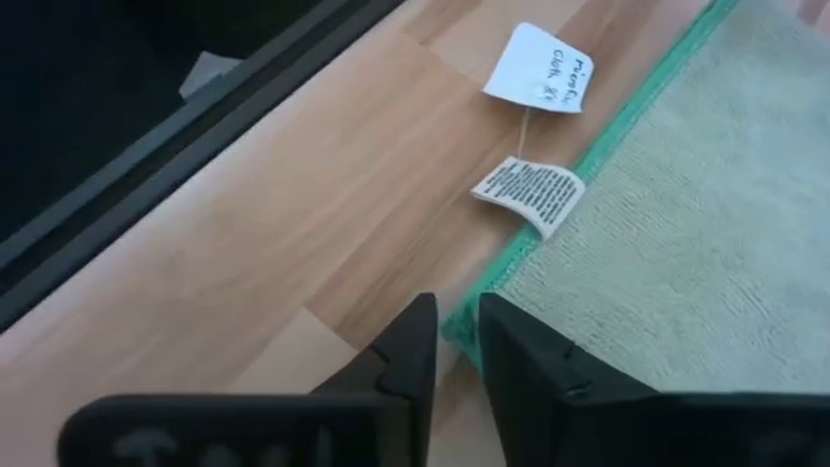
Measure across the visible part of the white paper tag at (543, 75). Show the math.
Actual span ≈ 3.4 cm
Edges: (502, 55), (582, 95)
Apparent span = √((582 - 502)² + (95 - 55)²) = 89 px
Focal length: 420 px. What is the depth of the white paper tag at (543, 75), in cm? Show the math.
Depth = focal length × actual span / apparent span = 420 × 3.4 / 89 = 16.0 cm
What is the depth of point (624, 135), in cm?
15.6
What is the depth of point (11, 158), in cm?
12.3
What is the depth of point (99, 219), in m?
0.120
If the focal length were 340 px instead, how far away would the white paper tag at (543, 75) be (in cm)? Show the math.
Depth = focal length × actual span / apparent span = 340 × 3.4 / 89 = 13.0 cm
